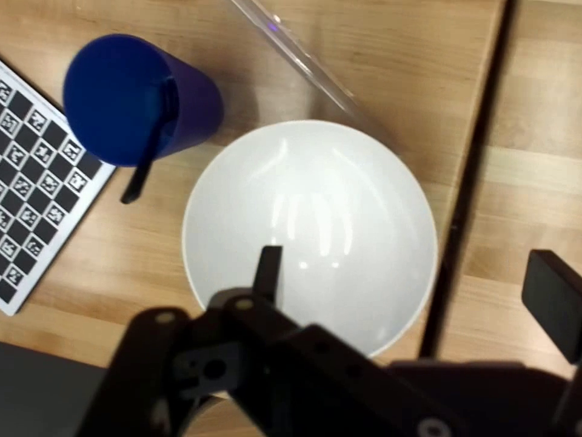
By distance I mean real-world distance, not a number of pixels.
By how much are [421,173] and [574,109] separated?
11.8cm

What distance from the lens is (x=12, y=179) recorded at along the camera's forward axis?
42.8cm

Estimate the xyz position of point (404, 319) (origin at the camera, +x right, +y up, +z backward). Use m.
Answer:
(0.077, -0.069, -0.296)

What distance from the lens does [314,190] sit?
1.131ft

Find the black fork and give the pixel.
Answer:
[142,173]

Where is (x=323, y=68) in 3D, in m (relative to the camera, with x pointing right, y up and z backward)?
(0.026, 0.118, -0.349)

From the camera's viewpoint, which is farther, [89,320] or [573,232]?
[89,320]

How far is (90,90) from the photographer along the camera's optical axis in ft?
1.028

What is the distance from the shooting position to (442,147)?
1.111ft

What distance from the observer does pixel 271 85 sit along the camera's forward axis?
36.1cm

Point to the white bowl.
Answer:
(312, 230)

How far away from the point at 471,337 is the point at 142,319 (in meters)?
0.326

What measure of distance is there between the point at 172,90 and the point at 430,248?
0.803ft

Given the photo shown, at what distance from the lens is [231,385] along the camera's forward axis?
117 mm

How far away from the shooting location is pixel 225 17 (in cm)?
35.9

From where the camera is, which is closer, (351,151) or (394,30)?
(351,151)

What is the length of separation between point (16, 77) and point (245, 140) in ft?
0.815

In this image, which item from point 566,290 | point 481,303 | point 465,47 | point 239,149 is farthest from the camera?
point 481,303

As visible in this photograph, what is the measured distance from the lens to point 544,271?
0.141 metres
